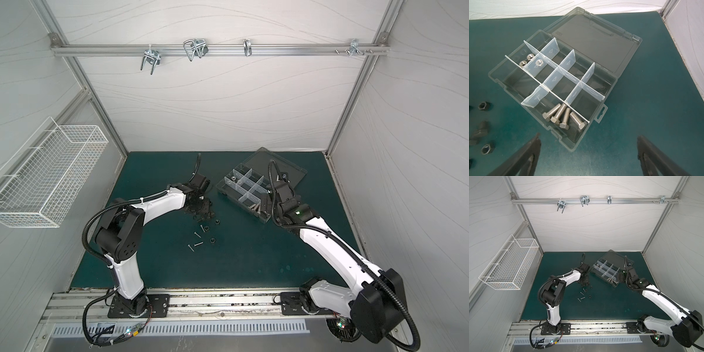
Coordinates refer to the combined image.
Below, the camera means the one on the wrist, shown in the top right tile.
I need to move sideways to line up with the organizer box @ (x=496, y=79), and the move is 9.6 inches to the left.
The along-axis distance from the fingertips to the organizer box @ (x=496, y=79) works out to 7.3 inches.
